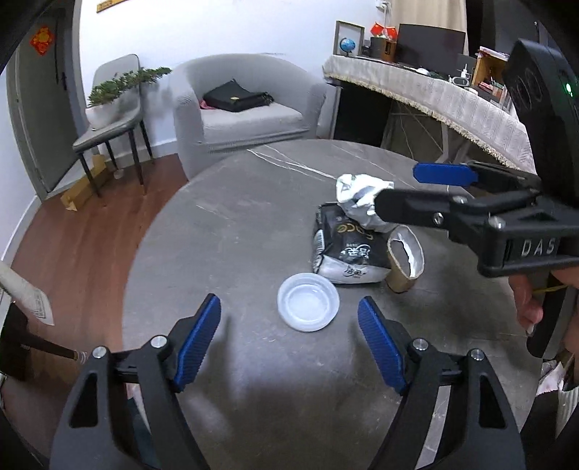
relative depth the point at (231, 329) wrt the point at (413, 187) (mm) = -138
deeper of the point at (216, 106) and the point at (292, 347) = point at (216, 106)
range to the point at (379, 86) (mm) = 904
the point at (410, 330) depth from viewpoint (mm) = 135
